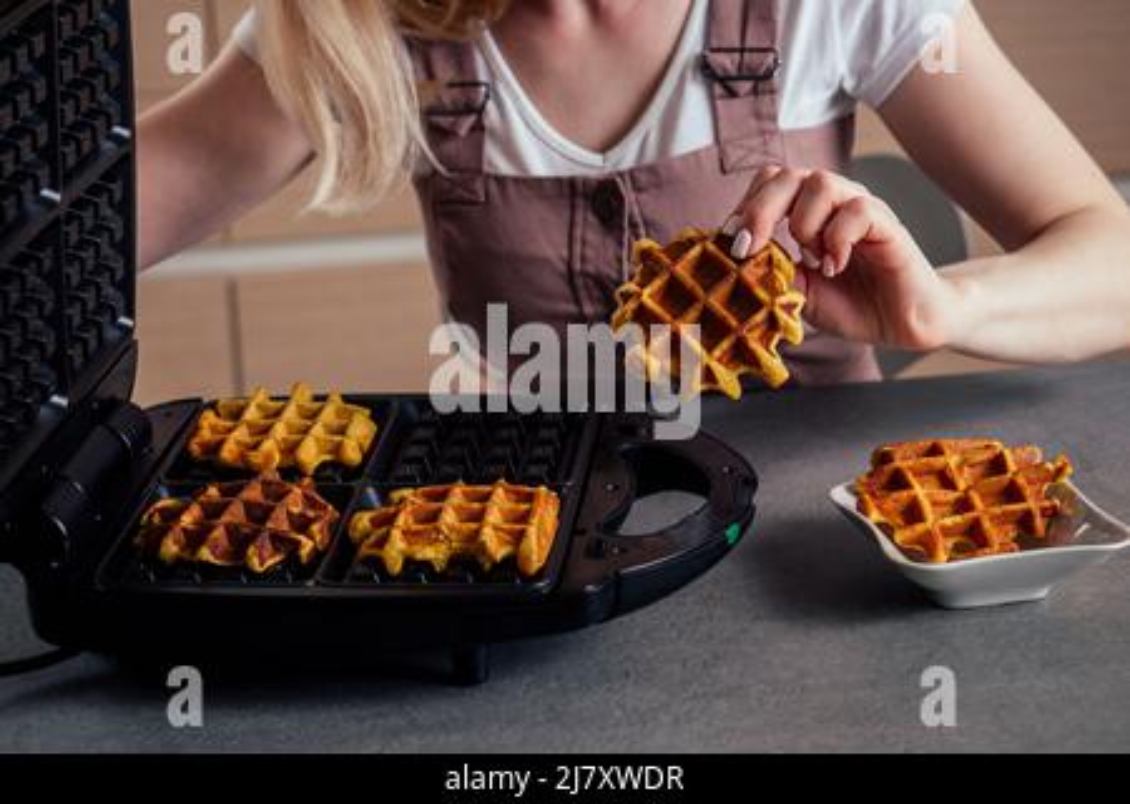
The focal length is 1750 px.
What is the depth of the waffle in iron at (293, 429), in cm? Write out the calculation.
Edge pixels: (195, 424), (376, 432)
Actual size across the line of sight ≈ 13.5 cm
Size in the image = sqrt((376 - 195)^2 + (432 - 424)^2) = 181 px
Distance from the camera = focal length * actual size / size in the image = 1750 * 13.5 / 181 = 130.5 cm
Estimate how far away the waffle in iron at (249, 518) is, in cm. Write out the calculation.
Edge pixels: (134, 542), (338, 514)
Actual size across the line of sight ≈ 13.4 cm
Size in the image = sqrt((338 - 134)^2 + (542 - 514)^2) = 206 px
Distance from the camera = focal length * actual size / size in the image = 1750 * 13.4 / 206 = 113.8 cm
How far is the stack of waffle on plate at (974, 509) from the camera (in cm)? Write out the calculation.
Edge pixels: (849, 494), (1058, 494)
Actual size across the line of sight ≈ 14.6 cm
Size in the image = 1058 - 849 = 209 px
Distance from the camera = focal length * actual size / size in the image = 1750 * 14.6 / 209 = 122.2 cm
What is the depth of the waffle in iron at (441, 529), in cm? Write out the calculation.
Edge pixels: (347, 527), (558, 529)
Actual size across the line of sight ≈ 13.4 cm
Size in the image = sqrt((558 - 347)^2 + (529 - 527)^2) = 211 px
Distance from the camera = focal length * actual size / size in the image = 1750 * 13.4 / 211 = 111.1 cm
